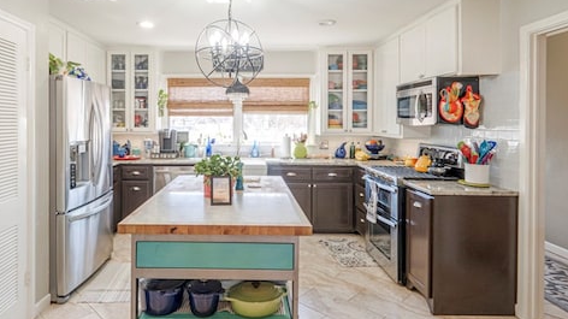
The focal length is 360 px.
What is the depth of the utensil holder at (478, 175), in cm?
287.7
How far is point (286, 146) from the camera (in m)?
5.148
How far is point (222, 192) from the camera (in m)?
2.254
